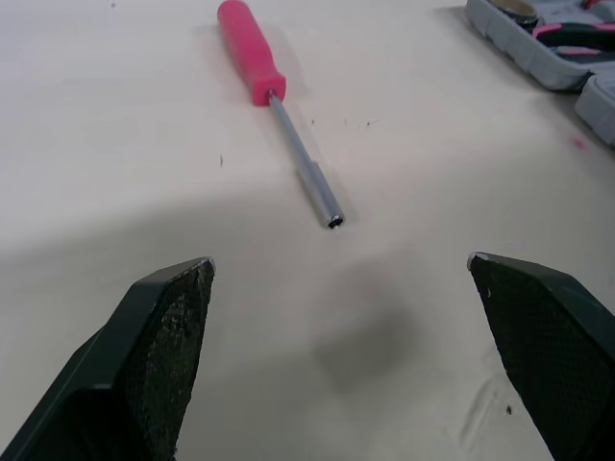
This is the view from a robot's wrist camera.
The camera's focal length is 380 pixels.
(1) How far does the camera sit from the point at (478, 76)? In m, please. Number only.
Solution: 0.219
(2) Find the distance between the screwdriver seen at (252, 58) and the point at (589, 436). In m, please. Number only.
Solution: 0.179
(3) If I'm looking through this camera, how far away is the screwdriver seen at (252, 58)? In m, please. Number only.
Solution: 0.178
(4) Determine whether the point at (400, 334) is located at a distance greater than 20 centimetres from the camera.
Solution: nope
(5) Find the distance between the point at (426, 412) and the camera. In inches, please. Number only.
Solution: 4.2
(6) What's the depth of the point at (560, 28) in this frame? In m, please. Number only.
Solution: 0.226
